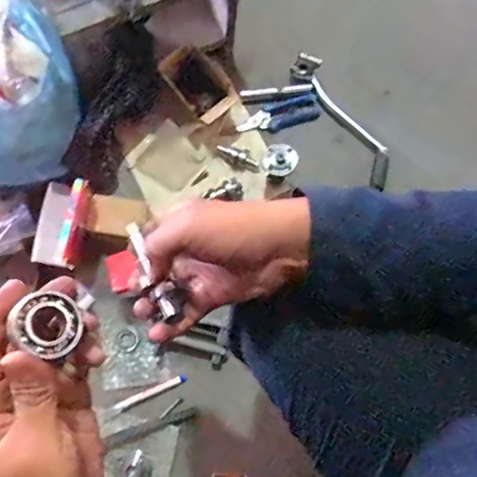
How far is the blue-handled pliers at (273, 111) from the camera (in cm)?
84.7
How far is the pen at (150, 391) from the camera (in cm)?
73.8
